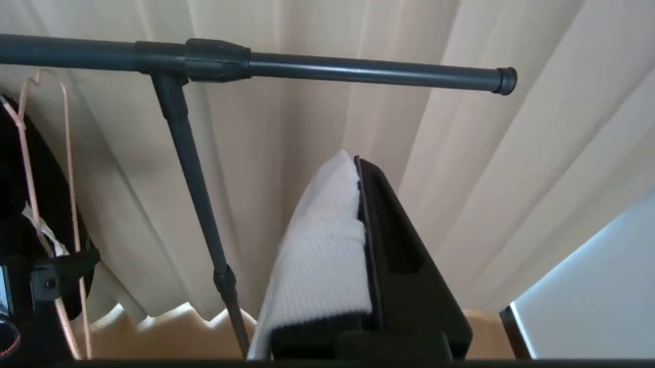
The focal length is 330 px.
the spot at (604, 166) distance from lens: 0.74 m
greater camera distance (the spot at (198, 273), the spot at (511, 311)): the spot at (511, 311)
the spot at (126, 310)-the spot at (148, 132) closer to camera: the spot at (148, 132)
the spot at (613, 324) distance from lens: 0.88 m
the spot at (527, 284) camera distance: 1.17 m
